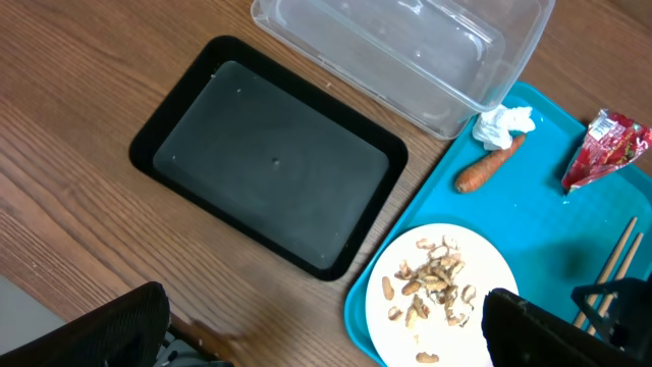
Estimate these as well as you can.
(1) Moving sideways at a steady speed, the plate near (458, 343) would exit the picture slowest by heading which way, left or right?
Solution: left
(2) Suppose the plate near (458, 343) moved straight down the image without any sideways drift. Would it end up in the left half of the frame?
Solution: no
